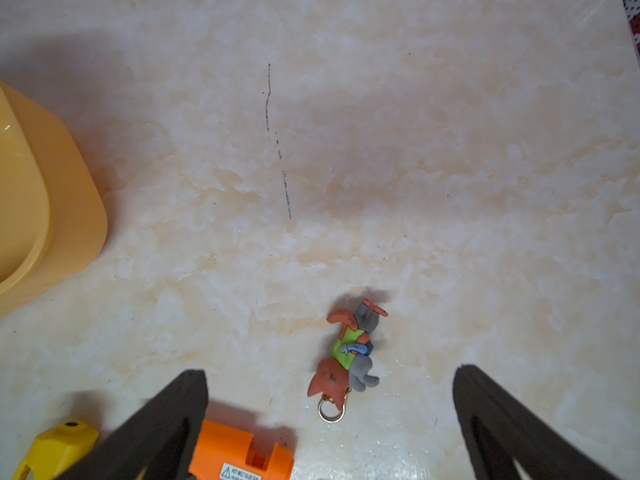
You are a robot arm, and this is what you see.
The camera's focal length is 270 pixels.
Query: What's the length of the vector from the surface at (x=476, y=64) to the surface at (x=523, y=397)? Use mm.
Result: My estimate is 288 mm.
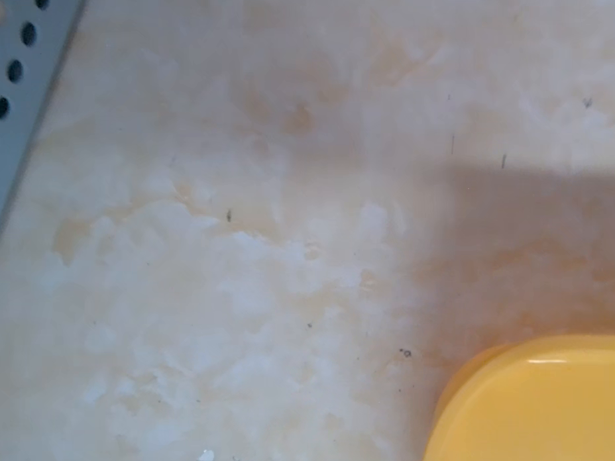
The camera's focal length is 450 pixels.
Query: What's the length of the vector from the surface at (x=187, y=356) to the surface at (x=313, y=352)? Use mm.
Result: My estimate is 56 mm.
